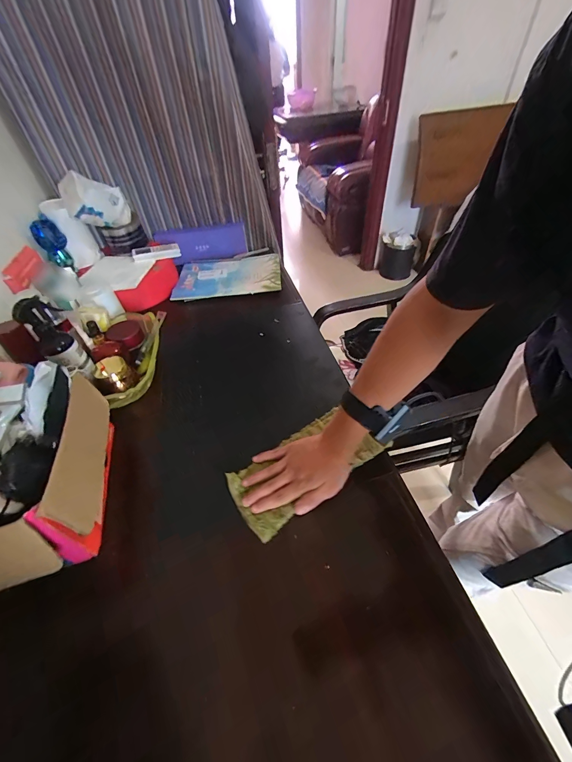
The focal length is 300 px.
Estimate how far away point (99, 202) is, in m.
0.71
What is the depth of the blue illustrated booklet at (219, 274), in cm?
88.2
